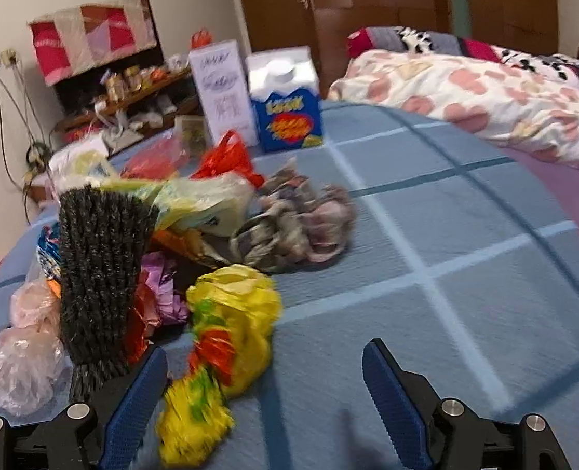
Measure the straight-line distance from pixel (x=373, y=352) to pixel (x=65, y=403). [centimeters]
~18 cm
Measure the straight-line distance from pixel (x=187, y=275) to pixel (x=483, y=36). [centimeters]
~351 cm
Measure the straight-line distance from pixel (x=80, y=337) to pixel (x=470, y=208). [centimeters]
~27 cm
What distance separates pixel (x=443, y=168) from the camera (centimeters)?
~28 cm
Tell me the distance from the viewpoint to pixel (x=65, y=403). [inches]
~5 in
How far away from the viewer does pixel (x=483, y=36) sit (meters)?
~2.27 m
